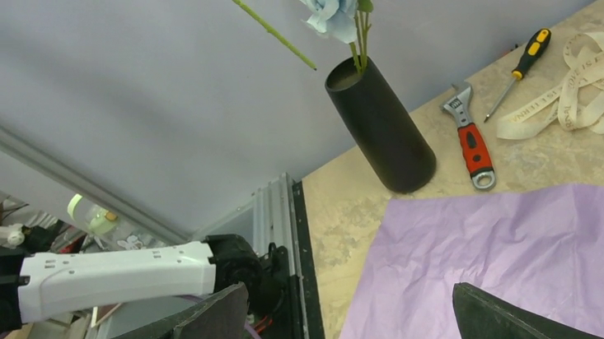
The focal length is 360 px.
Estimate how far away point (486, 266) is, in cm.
44.3
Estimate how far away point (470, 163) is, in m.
0.535
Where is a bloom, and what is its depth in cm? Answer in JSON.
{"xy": [330, 20], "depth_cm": 36.4}
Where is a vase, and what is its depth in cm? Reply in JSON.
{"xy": [381, 127], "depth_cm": 48.8}
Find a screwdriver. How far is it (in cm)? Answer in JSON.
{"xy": [537, 44], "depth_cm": 58.9}
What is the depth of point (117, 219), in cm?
74.2
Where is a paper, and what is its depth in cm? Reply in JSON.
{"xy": [581, 251], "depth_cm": 39.8}
